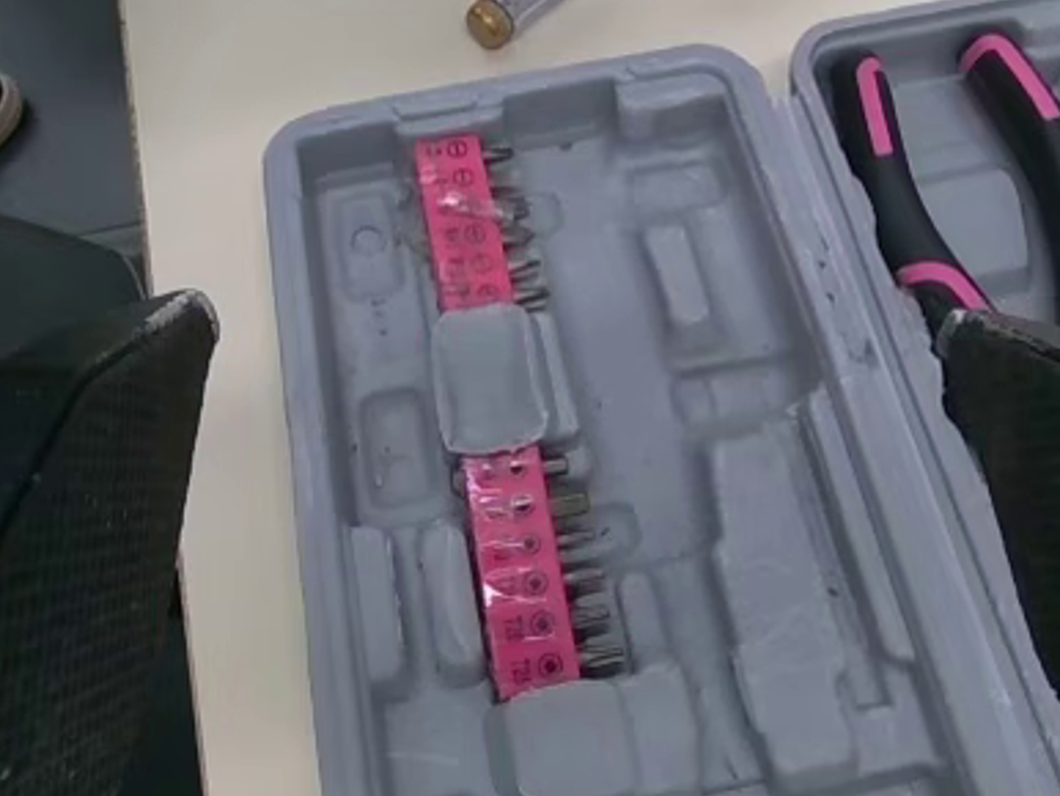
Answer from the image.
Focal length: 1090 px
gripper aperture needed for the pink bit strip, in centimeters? 1.6 cm.
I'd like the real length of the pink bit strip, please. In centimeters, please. 4.5 cm.
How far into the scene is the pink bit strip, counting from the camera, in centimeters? 21.8 cm.
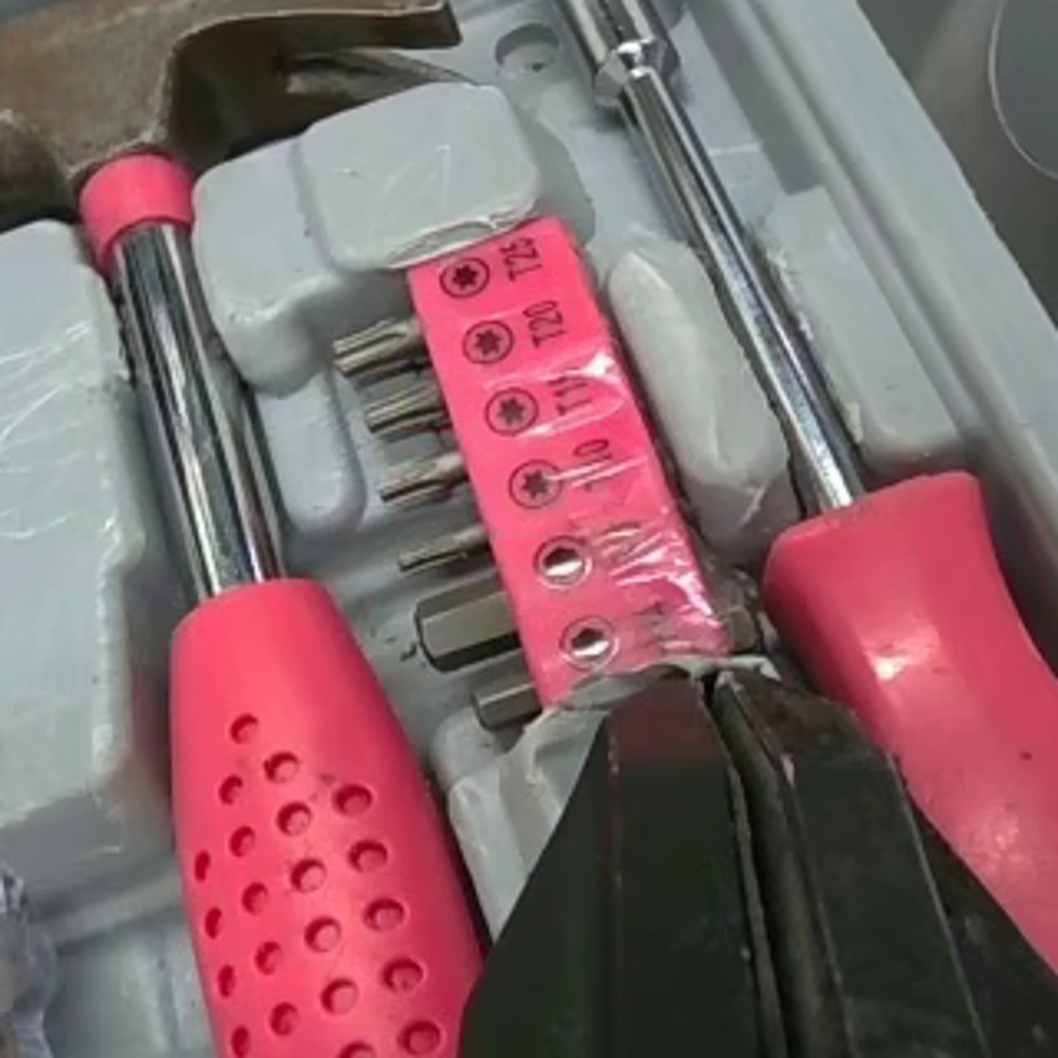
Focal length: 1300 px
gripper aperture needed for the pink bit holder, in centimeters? 1.5 cm.
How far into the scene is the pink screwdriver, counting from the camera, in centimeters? 9.2 cm.
